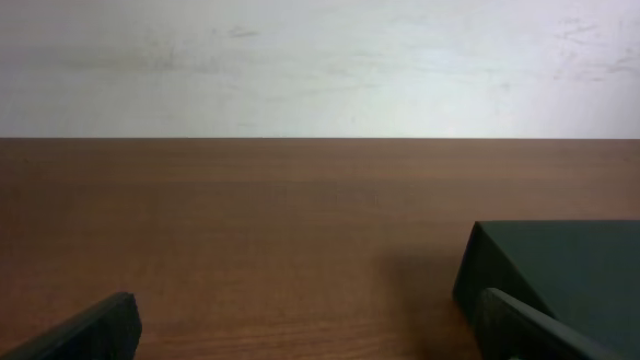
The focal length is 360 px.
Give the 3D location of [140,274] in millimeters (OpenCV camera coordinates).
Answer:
(-175, 91, 338)

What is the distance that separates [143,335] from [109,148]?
0.388 m

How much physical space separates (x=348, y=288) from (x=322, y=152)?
0.300 m

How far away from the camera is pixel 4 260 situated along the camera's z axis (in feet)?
1.116

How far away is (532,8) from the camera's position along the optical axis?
574mm

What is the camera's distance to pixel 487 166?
58.4 centimetres

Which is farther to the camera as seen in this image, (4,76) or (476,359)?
(4,76)

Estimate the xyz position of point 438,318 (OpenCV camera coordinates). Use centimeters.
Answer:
(10.4, 12.2, 31.2)

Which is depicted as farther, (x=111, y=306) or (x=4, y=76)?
(x=4, y=76)

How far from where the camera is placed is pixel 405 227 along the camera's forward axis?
0.429 meters

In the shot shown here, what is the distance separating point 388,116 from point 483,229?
0.382 m

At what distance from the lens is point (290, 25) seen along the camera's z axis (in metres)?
0.546

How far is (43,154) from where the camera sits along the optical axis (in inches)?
20.81

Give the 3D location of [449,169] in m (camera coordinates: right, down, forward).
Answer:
(0.204, -0.017, 0.569)

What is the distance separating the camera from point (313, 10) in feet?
1.769

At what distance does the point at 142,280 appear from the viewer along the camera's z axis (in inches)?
13.04

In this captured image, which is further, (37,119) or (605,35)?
(605,35)

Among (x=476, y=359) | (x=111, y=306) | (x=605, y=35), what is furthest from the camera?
(x=605, y=35)

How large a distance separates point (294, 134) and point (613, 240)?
0.467 m

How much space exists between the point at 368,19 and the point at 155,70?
1.125 ft

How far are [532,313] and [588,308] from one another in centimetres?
20.0

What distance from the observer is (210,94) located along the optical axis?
584 mm

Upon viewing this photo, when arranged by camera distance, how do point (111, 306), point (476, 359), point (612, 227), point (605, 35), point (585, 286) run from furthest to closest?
point (605, 35), point (612, 227), point (476, 359), point (585, 286), point (111, 306)
